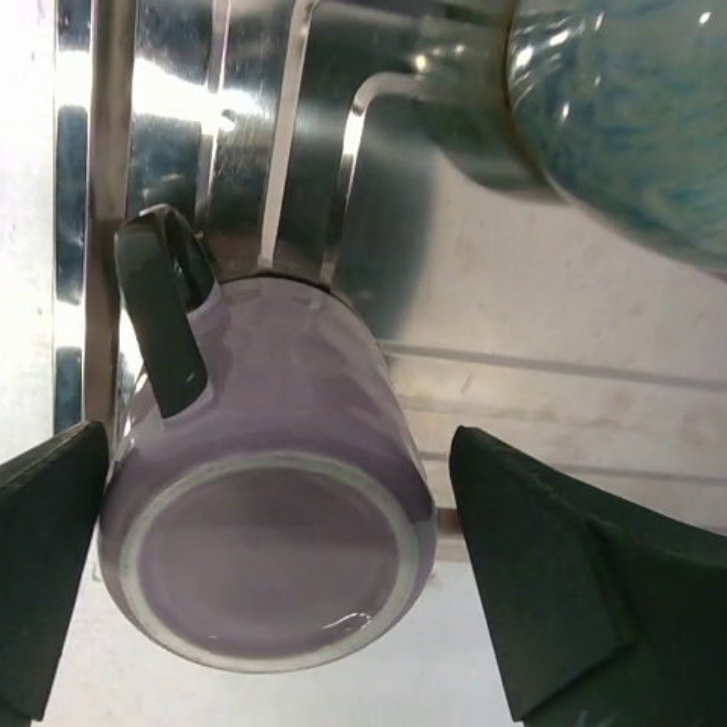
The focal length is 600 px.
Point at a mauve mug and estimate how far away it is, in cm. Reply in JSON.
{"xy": [268, 538], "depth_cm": 13.4}
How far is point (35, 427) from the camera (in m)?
0.216
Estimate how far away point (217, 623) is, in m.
0.144
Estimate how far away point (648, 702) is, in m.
0.072
